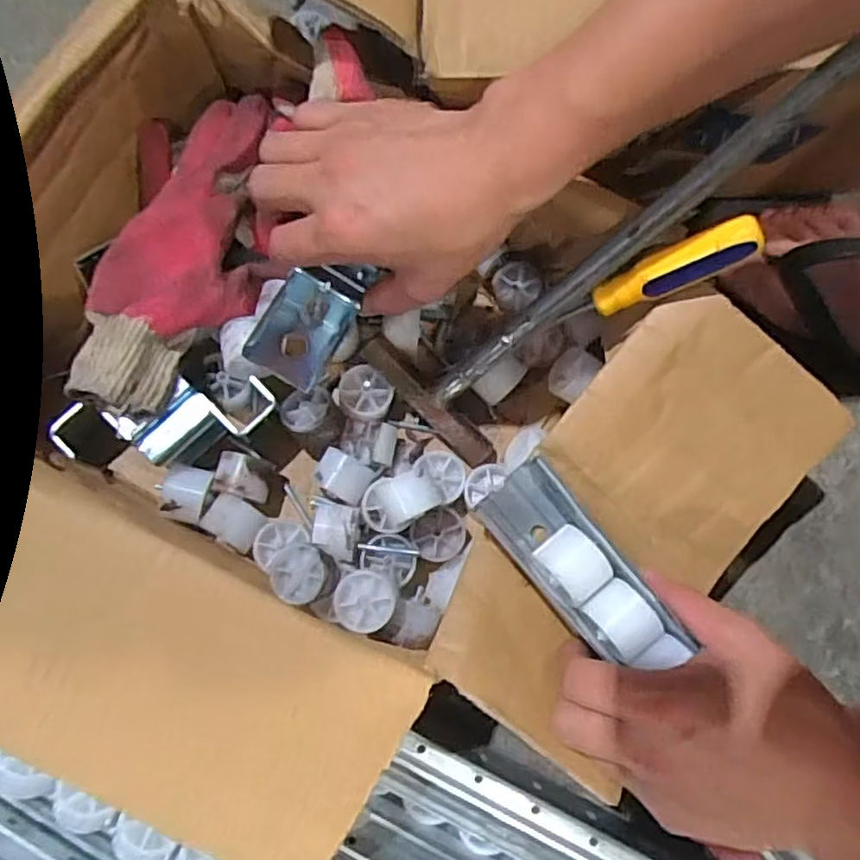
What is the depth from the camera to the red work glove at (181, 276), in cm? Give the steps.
Opposite edges: (271, 107), (66, 395)
Actual span across the line of sight ≈ 21.4 cm
Span in the image = sqrt((271 - 66)^2 + (395 - 107)^2) = 354 px
Focal length ≈ 670 px
Distance = focal length * actual span / span in the image = 670 * 21.4 / 354 = 40.5 cm
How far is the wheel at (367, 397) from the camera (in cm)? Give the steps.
Opposite edges: (333, 393), (394, 393)
Actual span across the line of sight ≈ 4.0 cm
Span in the image = 394 - 333 = 61 px
Distance = focal length * actual span / span in the image = 670 * 4.0 / 61 = 43.9 cm
